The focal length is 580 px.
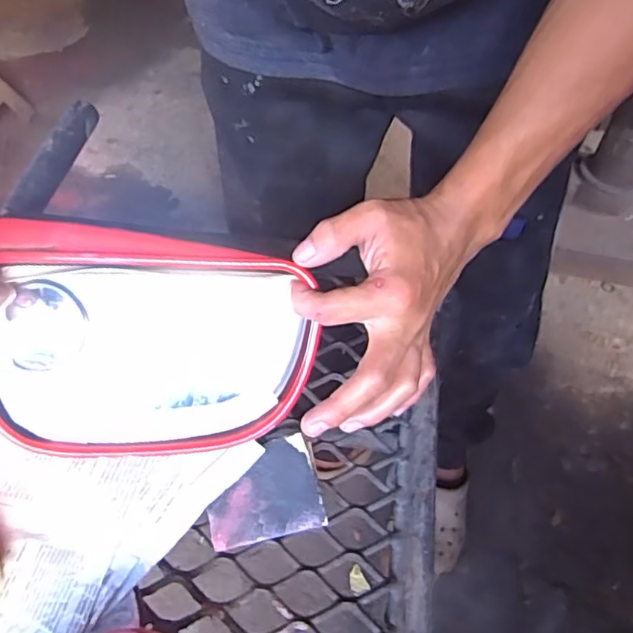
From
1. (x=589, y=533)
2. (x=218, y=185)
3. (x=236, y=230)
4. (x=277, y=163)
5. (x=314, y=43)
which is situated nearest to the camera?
(x=314, y=43)

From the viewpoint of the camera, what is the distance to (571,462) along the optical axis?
37.56 inches

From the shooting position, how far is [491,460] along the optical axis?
935 mm

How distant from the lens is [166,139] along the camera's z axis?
145.1cm

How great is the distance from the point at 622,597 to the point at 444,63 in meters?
0.76

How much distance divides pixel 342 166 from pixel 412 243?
217 millimetres

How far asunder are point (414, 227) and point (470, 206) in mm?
36

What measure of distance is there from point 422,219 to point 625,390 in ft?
2.92

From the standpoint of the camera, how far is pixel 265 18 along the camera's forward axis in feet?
1.34

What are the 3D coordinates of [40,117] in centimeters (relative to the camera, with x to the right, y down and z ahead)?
(-70.3, -50.5, 146.1)

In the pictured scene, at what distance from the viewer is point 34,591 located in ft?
1.06

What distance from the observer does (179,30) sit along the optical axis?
1.77 metres

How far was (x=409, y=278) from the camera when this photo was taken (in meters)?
0.30

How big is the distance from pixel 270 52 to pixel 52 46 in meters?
1.63

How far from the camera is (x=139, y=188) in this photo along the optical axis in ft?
4.37

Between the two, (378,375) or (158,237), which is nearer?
(378,375)

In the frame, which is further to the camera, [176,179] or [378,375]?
[176,179]

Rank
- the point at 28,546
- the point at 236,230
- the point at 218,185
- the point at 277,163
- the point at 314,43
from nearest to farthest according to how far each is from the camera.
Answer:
1. the point at 28,546
2. the point at 314,43
3. the point at 277,163
4. the point at 236,230
5. the point at 218,185

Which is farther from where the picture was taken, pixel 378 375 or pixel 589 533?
pixel 589 533

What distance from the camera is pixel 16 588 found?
12.78 inches

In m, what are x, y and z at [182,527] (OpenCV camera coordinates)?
(-0.079, 0.124, 0.339)

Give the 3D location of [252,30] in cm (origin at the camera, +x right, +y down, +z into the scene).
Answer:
(-4.7, -20.8, 41.8)

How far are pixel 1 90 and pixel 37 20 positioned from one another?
600 mm
